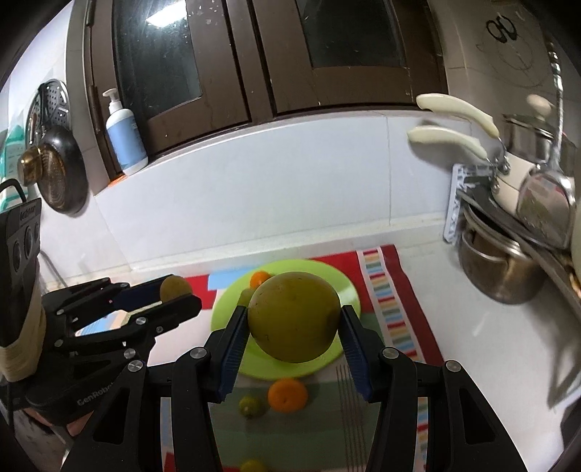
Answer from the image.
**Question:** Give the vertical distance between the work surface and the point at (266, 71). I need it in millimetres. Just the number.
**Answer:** 354

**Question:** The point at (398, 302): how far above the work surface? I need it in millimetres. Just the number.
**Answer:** 0

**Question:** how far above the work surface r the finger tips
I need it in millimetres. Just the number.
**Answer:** 162

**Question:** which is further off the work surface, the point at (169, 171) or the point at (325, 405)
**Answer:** point at (169, 171)

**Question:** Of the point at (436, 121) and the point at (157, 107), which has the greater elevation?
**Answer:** point at (157, 107)

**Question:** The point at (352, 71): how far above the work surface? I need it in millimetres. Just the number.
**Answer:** 333

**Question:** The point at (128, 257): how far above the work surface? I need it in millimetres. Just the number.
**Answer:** 76

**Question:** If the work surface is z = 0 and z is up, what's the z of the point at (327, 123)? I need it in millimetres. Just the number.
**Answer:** 240

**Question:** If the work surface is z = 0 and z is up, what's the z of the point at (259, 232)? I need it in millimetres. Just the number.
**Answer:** 73

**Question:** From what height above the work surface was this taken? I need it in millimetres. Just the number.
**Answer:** 264

